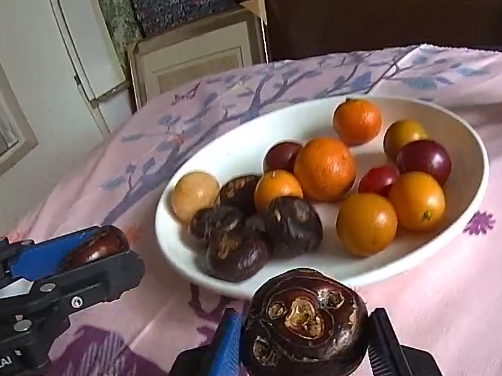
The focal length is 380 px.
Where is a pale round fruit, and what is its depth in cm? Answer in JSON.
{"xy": [196, 190], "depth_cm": 28.0}
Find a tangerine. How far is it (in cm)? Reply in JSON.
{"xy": [367, 218], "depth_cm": 21.6}
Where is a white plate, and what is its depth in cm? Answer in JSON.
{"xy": [237, 151], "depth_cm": 36.5}
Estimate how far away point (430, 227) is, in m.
0.22
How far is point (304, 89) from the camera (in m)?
0.51
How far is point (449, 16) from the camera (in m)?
0.94
